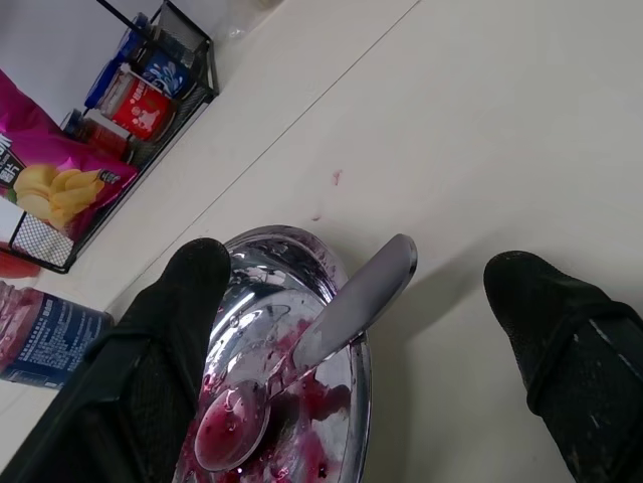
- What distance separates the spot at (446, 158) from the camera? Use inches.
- The spot at (446, 158) sits about 6 in away.
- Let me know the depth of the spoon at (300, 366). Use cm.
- About 13 cm from the camera.
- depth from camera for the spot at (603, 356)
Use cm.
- It's roughly 6 cm from the lens.
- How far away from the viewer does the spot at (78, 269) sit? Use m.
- Around 0.46 m.
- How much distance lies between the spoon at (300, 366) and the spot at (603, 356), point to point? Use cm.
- Straight line: 9 cm.
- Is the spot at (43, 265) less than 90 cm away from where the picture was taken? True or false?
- true
